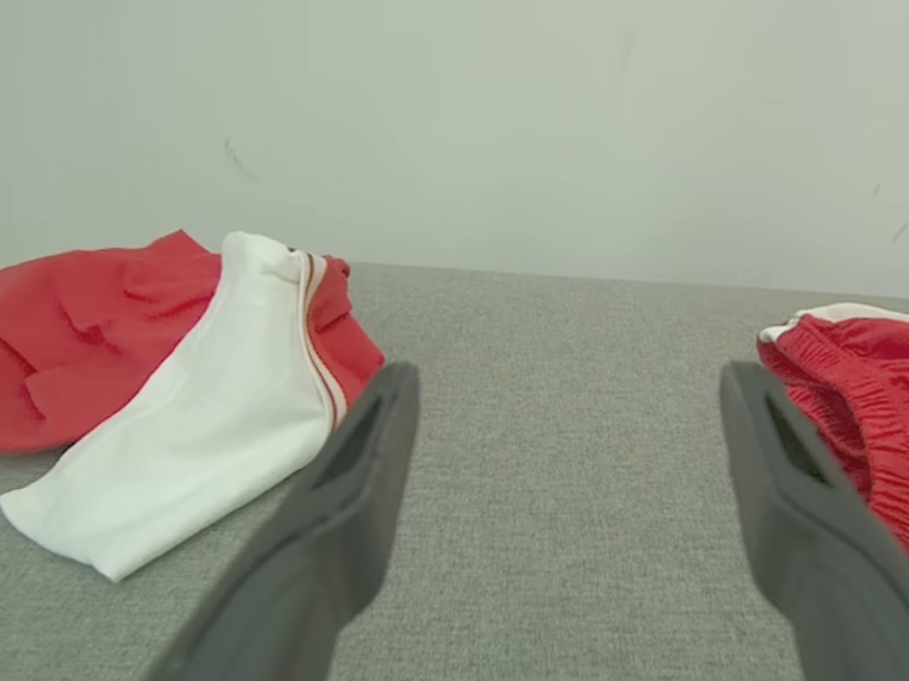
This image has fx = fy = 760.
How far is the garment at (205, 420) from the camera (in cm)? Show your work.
Physical span ≈ 13.6 cm
Edges: (81, 562), (344, 263)
Span in the image = √((344 − 81)² + (562 − 263)²) = 398 px
Depth = focal length × physical span ÷ span in the image = 760 × 13.6 ÷ 398 = 26.0 cm
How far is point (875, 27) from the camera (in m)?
0.582
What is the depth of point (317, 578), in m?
0.076
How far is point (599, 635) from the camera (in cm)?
22.4
